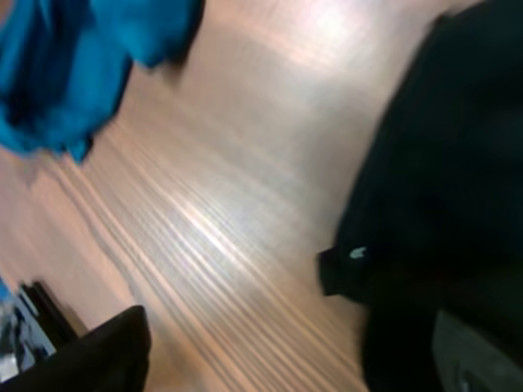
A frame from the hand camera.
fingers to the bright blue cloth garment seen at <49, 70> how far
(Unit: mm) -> about 387 mm
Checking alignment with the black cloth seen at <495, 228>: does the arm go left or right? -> right
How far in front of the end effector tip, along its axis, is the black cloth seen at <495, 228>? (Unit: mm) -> about 78 mm
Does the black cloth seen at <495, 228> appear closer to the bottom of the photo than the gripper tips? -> no
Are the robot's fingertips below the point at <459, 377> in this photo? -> no
